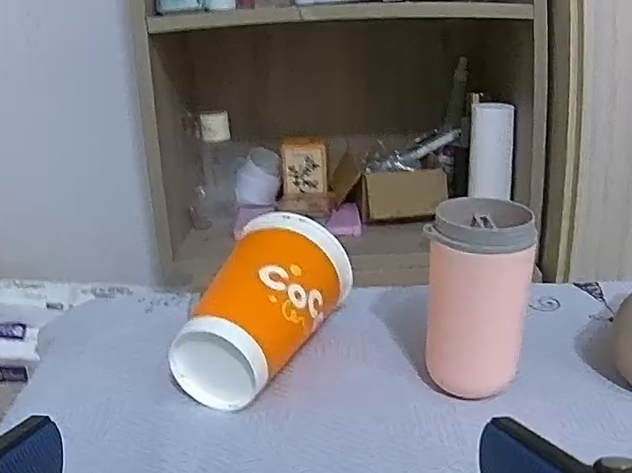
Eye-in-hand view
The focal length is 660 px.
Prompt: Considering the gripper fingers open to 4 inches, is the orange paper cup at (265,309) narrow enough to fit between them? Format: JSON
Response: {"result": true}

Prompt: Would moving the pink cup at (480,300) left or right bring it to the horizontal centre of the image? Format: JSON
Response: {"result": "left"}

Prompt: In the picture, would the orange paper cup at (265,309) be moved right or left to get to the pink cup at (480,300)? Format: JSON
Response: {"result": "right"}

